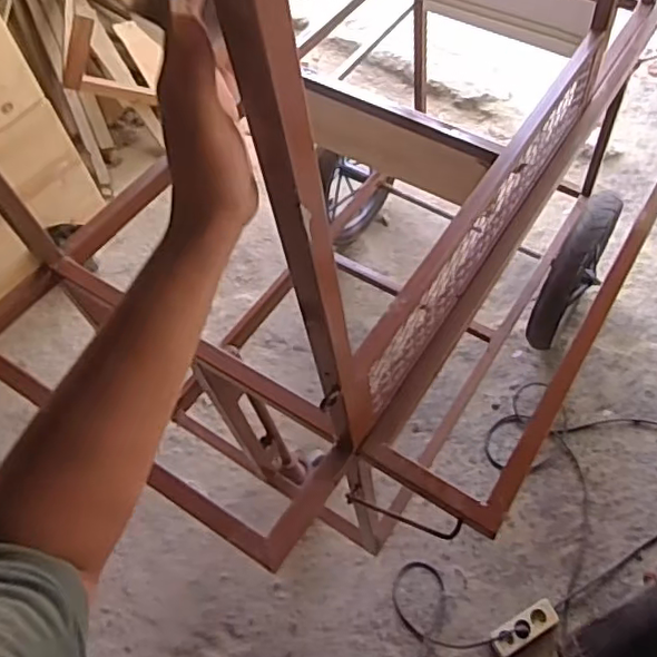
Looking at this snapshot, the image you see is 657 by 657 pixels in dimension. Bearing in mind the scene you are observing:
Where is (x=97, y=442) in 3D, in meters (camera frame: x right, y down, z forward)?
(-0.146, 0.072, 0.437)

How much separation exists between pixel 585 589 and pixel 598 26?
49.31 inches

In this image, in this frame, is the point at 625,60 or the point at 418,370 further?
the point at 625,60

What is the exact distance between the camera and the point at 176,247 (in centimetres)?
41.0

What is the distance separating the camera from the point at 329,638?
61.49 inches

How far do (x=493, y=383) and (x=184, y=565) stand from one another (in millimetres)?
987

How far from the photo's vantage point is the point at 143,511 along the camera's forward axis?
6.441ft

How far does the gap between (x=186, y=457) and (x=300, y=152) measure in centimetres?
167.6

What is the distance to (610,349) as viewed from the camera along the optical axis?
6.191 ft

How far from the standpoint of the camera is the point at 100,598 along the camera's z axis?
6.052 feet

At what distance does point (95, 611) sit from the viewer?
1.86m

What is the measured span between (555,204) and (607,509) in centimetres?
102.2

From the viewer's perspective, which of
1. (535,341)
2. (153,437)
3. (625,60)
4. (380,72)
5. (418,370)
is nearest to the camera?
(153,437)

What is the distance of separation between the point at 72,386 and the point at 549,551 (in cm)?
148.7

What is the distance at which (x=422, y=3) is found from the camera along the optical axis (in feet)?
5.51

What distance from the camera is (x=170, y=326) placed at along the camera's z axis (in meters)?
0.43

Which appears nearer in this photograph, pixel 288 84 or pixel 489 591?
pixel 288 84

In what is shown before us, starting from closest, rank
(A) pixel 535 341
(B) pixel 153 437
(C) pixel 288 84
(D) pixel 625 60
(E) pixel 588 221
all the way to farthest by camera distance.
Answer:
(C) pixel 288 84, (B) pixel 153 437, (D) pixel 625 60, (E) pixel 588 221, (A) pixel 535 341

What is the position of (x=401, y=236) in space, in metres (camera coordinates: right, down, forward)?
(0.251, -0.315, 2.163)

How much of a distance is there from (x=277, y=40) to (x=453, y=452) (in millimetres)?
1579

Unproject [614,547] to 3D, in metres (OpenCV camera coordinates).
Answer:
(0.694, 0.530, 1.527)

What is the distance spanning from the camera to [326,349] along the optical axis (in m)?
0.62

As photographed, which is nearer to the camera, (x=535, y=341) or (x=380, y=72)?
(x=535, y=341)
